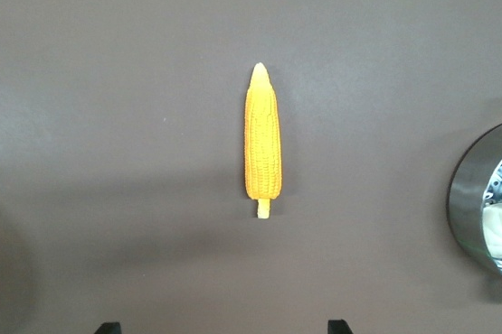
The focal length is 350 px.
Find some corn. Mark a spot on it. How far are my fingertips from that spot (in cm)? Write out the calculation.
Where the fingertips would meet: pixel (226, 325), depth ~ 16.4 cm
Corn: pixel (261, 117), depth ~ 45.6 cm
Ahead = object depth - fingertip depth = 45.6 - 16.4 = 29.2 cm
Right of the fingertips ~ 2.7 cm
Down from the fingertips ~ -16.5 cm
Total distance = sqrt(ahead**2 + right**2 + down**2) = sqrt(29.2**2 + 2.7**2 + (-16.5)**2) = 33.6 cm
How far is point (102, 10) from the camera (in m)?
0.467
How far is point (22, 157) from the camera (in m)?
0.510
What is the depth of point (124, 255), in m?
0.538
